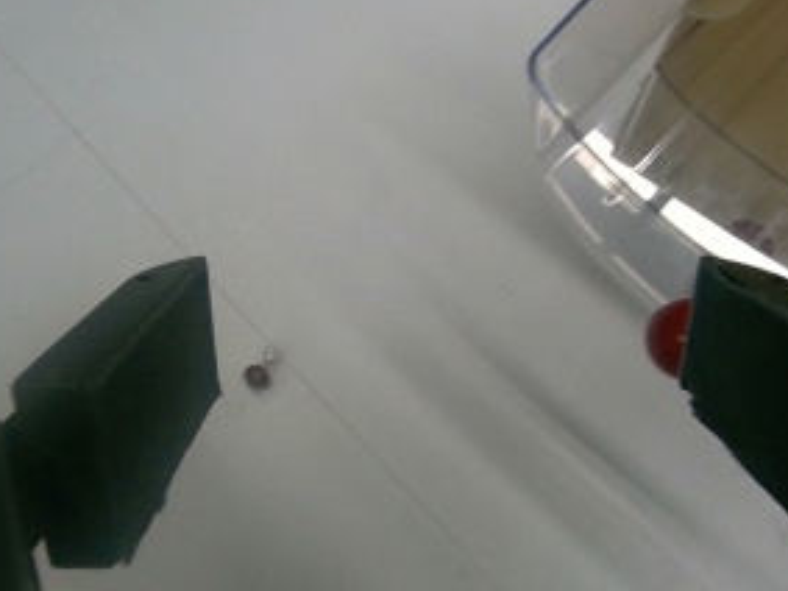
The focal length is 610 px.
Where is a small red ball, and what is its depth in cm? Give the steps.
Location: (672, 333)
Endpoints: (660, 366), (672, 301)
Size in pixels = sqrt((672 - 660)**2 + (366 - 301)**2) = 66 px
Real size ~ 1.3 cm
Depth = focal length * real size / size in pixels = 610 * 1.3 / 66 = 12.0 cm
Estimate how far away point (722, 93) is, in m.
0.27
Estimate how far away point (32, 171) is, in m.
0.31
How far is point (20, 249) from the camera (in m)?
0.29
